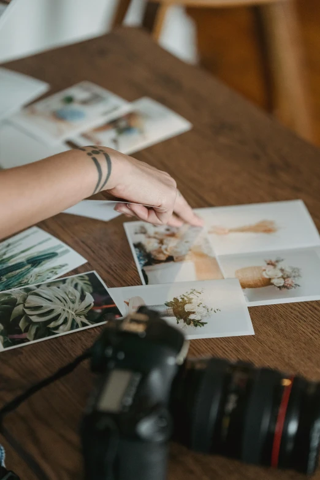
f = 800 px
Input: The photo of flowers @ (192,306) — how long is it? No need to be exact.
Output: Approx. 15cm
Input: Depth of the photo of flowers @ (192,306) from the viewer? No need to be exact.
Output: Approx. 83cm
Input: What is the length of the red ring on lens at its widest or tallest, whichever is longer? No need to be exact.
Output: Approx. 8cm
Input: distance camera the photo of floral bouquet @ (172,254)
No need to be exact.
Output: Approx. 90cm
